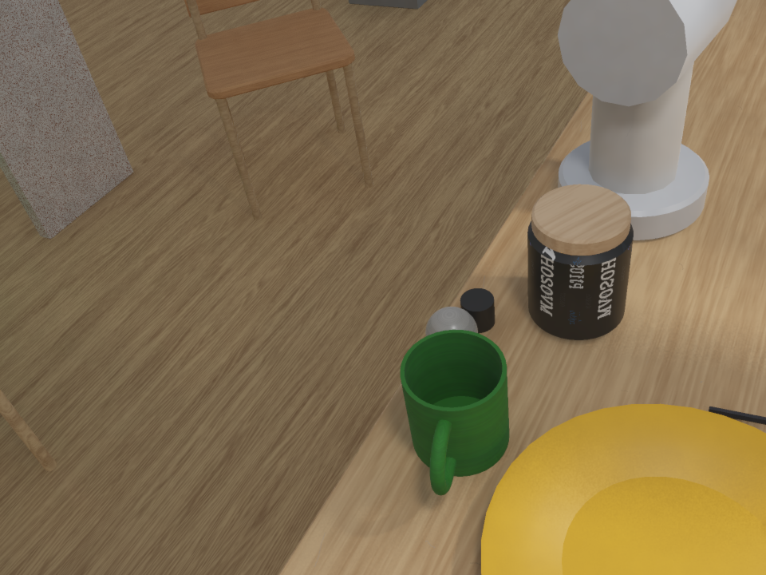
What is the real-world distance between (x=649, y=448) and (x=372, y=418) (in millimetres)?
1249

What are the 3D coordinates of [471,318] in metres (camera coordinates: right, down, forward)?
(0.071, 0.025, 0.593)

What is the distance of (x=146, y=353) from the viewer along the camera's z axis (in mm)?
1992

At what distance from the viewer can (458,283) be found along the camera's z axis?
2.023 m

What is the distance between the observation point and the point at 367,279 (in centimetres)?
208.8

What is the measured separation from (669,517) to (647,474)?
0.109 ft

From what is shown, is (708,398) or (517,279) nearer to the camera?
(708,398)

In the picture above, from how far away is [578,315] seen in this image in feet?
1.896

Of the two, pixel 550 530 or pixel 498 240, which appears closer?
pixel 550 530

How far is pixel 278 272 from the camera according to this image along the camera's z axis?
7.097 feet

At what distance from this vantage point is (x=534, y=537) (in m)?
0.475

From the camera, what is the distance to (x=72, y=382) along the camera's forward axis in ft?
6.401

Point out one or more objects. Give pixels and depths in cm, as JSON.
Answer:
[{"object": "mug", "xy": [456, 383], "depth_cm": 56.5}]

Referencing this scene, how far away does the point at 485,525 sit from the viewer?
1.563 feet

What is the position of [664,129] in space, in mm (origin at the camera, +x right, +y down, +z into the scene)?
(243, -136, 635)

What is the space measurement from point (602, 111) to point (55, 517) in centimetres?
151.8

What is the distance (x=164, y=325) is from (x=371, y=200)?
754mm

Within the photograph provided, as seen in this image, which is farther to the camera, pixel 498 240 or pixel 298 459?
pixel 298 459
